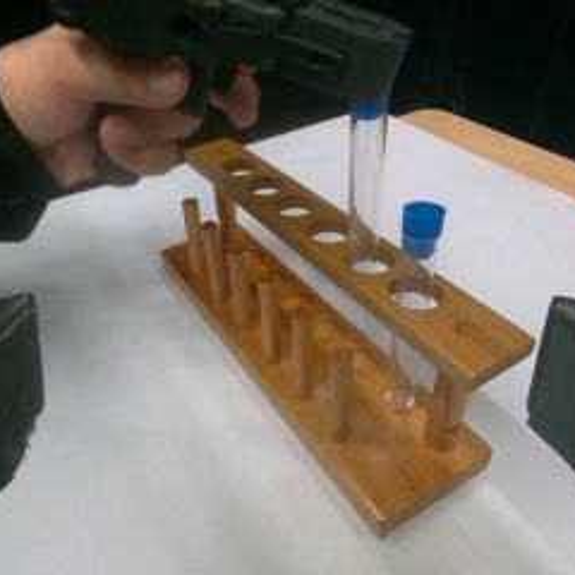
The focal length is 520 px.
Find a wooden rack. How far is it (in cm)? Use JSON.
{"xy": [396, 456], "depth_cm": 24.1}
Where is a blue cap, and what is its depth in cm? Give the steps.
Location: (420, 212)
Endpoints: (424, 202), (424, 257)
Span in pixels = 257 − 202 = 55 px
Real span ≈ 2.2 cm
Depth = focal length × real span / span in pixels = 520 × 2.2 / 55 = 20.8 cm
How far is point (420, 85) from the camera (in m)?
1.494
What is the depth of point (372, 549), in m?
0.223
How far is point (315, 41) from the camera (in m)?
0.183
